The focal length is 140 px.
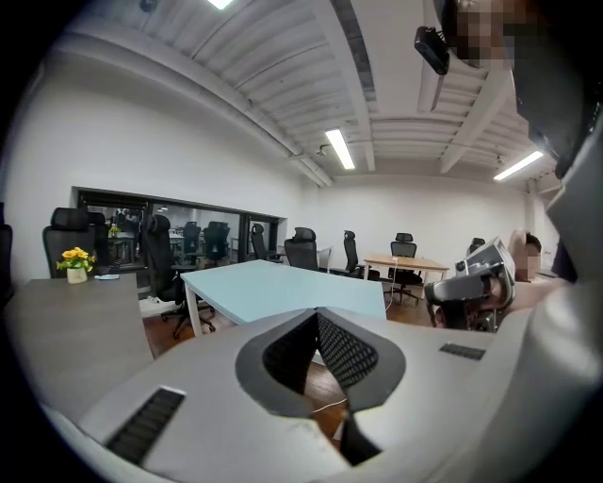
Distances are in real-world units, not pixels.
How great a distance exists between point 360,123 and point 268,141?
1.362 metres

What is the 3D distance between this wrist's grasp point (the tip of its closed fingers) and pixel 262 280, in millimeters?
875

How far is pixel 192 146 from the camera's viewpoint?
130.8 cm

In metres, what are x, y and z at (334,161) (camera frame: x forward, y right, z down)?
(3.353, 0.565, -1.887)

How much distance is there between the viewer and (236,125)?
1.788m

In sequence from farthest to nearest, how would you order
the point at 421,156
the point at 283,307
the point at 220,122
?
1. the point at 421,156
2. the point at 220,122
3. the point at 283,307

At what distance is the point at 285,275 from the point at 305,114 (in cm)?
238.9

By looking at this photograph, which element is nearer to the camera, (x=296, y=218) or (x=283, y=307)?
(x=283, y=307)

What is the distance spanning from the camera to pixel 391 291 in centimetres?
236.1

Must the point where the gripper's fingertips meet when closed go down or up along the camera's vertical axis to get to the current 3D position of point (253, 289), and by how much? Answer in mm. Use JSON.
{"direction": "down", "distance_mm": 247}

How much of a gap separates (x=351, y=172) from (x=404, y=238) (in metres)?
2.020

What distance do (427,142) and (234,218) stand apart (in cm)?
387.3

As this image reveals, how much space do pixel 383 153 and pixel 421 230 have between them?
189.4 centimetres

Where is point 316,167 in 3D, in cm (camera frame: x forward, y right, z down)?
(273.9, 7.0, -140.1)

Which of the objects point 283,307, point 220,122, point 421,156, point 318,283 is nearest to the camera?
point 283,307

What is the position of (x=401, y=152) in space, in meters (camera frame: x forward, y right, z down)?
(2.501, 1.919, -1.801)

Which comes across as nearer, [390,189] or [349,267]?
[349,267]

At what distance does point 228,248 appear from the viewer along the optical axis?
93.45 inches

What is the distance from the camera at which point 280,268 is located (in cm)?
121.3

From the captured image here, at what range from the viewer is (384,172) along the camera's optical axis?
2965 mm

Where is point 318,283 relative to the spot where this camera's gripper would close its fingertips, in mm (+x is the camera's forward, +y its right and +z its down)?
(814, 35, 267)

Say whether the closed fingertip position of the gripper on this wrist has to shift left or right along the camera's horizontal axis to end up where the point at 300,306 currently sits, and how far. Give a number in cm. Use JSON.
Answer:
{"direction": "left", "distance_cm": 6.5}

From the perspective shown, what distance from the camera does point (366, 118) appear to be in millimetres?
1505

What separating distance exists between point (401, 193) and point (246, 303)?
3447 millimetres

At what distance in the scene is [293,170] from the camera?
3365 millimetres

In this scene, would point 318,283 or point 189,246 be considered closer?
point 318,283

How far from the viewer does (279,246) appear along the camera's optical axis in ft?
10.976
